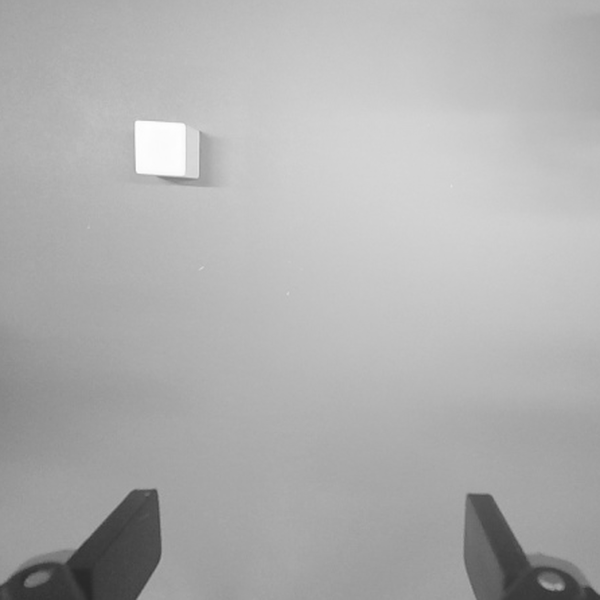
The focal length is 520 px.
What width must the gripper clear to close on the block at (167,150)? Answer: Maybe 6.3 centimeters.
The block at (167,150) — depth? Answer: 50.2 centimeters.
